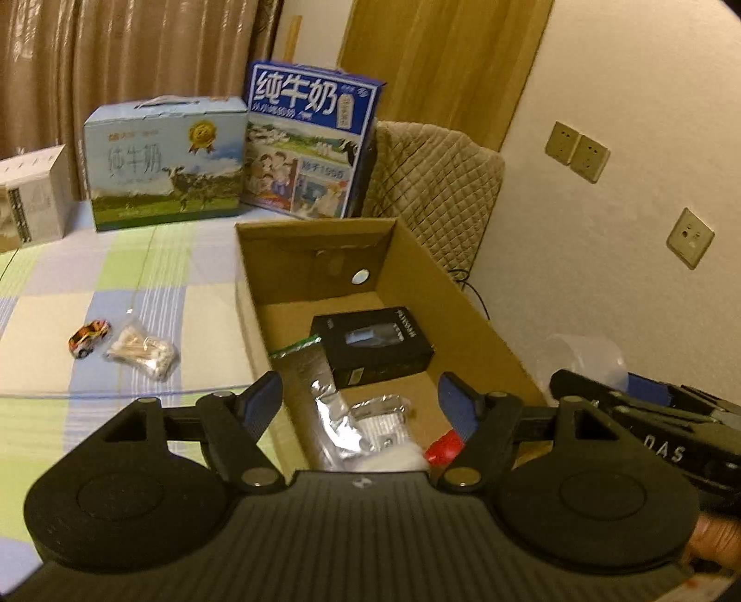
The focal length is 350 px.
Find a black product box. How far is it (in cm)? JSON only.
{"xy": [374, 346], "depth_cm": 38.3}
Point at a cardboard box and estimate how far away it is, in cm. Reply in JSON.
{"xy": [299, 268], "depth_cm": 43.5}
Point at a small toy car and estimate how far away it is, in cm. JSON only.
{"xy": [83, 341], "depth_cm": 30.7}
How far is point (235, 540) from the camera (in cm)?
4.2
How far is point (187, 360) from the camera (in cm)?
35.8
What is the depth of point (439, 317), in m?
0.398
